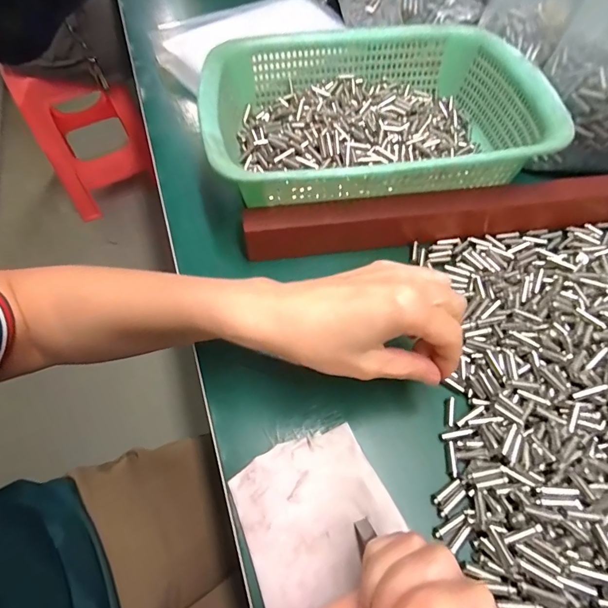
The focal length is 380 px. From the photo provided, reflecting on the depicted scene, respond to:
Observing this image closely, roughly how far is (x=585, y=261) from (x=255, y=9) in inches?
20.79

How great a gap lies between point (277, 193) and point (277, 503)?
0.22 metres

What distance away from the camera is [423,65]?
423 mm

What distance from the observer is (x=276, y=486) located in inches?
9.16

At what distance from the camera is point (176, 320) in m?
0.23

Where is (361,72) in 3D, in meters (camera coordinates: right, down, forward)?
(0.063, -0.254, 0.423)

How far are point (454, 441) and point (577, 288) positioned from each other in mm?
154

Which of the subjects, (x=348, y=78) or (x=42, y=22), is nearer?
(x=348, y=78)

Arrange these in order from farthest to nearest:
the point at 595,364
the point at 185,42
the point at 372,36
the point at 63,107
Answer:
the point at 63,107 → the point at 185,42 → the point at 372,36 → the point at 595,364

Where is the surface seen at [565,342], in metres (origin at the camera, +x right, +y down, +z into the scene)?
(0.179, 0.026, 0.263)

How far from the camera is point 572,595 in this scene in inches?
7.60

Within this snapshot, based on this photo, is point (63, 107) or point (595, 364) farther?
point (63, 107)

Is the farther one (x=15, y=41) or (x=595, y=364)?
(x=15, y=41)

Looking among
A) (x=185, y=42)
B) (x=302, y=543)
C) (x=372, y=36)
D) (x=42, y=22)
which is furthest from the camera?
(x=42, y=22)

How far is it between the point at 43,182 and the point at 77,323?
1.55 m

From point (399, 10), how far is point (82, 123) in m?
1.48

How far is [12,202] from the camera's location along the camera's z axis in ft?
4.88

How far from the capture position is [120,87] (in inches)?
44.05

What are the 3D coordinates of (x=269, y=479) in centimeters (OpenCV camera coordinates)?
(-2.1, 10.7, 23.4)

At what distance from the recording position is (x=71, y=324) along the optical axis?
245 millimetres

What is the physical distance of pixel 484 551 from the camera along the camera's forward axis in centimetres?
21.2

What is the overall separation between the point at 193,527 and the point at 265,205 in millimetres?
328

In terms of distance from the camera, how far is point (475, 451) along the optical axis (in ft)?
0.78
